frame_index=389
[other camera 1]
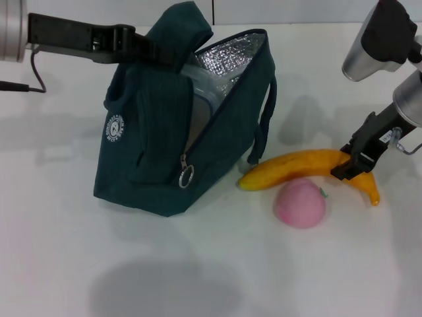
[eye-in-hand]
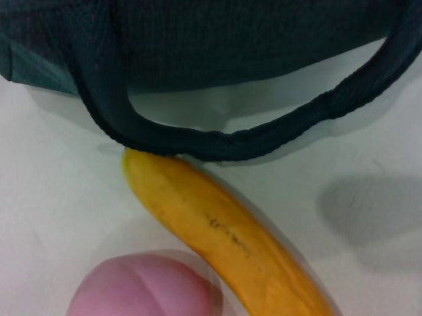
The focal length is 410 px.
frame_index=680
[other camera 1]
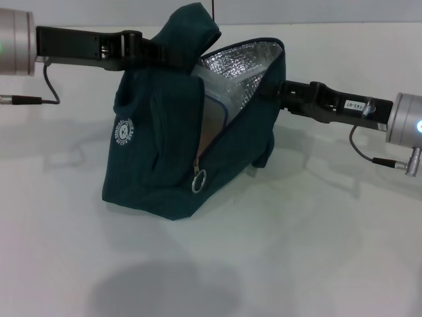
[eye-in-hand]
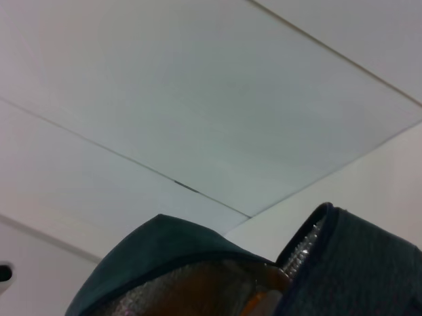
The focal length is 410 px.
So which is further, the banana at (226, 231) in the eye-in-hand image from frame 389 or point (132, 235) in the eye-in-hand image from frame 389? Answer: Point (132, 235) in the eye-in-hand image from frame 389 is more distant.
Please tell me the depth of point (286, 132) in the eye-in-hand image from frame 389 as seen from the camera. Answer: 17.9cm.
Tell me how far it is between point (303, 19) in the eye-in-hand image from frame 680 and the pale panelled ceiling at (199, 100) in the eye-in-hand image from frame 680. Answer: Estimated: 14.4cm.
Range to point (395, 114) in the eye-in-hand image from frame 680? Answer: The camera is 39.1cm from point (395, 114) in the eye-in-hand image from frame 680.
